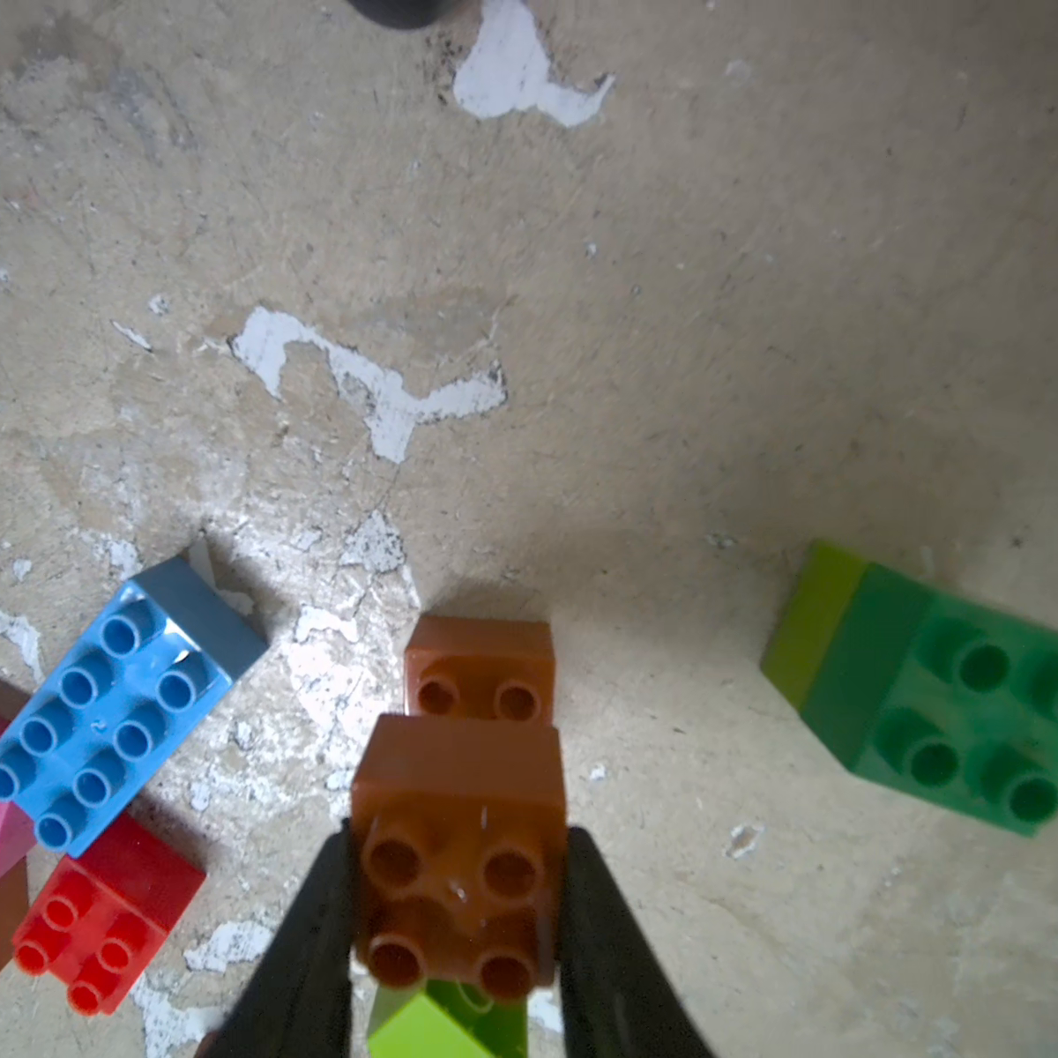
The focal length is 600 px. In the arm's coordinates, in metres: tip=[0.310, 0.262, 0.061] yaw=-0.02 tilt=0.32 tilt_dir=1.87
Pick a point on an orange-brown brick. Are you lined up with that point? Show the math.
Orange-brown brick: at (457, 788)
Going straight down, the gripper lands at: (452, 866)
Gap right in the picture: about 0.001 m
Gap up in the picture: about 0.017 m
Picture right, in the arm's axes = (cos(yaw), sin(yaw)) = (cos(-0.02), sin(-0.02)) = (1.000, -0.020)
Picture up, in the arm's axes = (-sin(yaw), cos(yaw)) = (0.020, 1.000)
Move = gap right * picture right + gap up * picture up = 0.001 * (1.000, -0.020) + 0.017 * (0.020, 1.000) = (0.001, 0.017) m
Goal = tip + move = (0.310, 0.262) + (0.001, 0.017) = (0.311, 0.279) m
Length of the move = sqrt(0.001^2 + 0.017^2) = 0.017 m
Lined up (within 0.02 m)? 0.017 < 0.02, so yes
